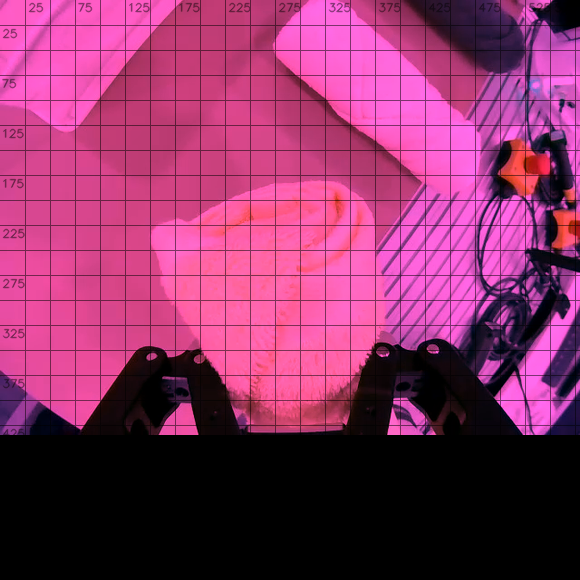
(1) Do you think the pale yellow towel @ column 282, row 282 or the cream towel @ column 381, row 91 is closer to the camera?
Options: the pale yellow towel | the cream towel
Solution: the pale yellow towel
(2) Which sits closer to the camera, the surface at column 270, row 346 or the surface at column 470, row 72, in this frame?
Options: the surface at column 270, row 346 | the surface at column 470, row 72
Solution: the surface at column 270, row 346
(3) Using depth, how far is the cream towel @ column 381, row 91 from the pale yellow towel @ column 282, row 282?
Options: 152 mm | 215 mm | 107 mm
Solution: 215 mm
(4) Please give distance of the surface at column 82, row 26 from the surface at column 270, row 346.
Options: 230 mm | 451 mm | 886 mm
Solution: 230 mm
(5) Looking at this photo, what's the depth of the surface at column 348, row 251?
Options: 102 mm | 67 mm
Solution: 102 mm
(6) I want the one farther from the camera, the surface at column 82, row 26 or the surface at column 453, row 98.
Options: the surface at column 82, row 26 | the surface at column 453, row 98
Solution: the surface at column 453, row 98
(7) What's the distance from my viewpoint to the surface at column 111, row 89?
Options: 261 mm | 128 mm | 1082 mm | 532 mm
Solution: 261 mm
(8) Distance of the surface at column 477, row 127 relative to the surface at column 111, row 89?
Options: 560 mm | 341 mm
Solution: 560 mm
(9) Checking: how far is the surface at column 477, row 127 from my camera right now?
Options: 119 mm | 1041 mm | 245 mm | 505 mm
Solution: 505 mm
